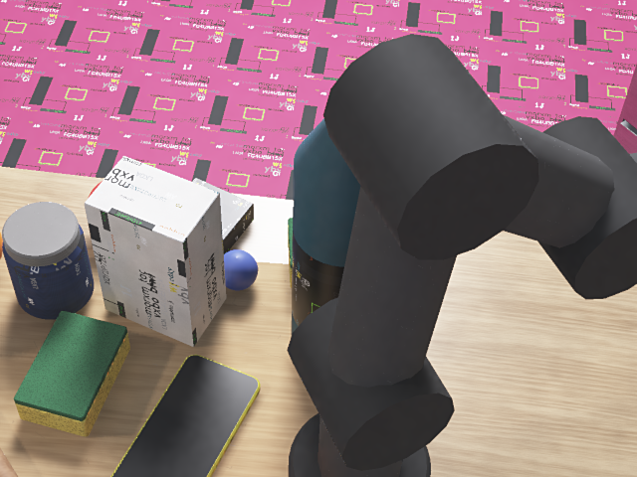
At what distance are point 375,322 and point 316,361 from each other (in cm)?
9.9

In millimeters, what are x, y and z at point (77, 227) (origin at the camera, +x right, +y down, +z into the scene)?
(-220, -10, 1019)

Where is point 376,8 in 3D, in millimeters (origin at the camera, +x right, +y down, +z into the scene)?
(136, -537, 2605)

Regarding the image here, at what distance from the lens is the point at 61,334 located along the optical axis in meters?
1.016

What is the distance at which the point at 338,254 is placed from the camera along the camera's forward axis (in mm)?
909

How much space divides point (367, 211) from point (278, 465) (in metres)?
0.370

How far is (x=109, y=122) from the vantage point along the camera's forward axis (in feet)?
7.677

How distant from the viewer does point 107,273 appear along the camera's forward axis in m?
1.025

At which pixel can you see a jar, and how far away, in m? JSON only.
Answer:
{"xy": [47, 259], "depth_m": 0.999}

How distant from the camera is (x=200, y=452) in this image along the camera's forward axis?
97.2cm

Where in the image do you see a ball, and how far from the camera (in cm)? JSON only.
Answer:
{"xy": [240, 269], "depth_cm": 106.8}

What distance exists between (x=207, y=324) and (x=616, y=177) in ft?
1.451

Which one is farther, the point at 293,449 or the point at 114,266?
the point at 114,266

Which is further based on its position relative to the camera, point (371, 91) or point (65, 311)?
point (65, 311)

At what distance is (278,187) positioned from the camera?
223.5cm

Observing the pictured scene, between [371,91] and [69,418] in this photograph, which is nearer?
[371,91]

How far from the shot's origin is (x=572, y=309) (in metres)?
1.092

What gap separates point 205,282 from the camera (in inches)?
40.08

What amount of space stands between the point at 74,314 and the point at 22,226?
94 millimetres
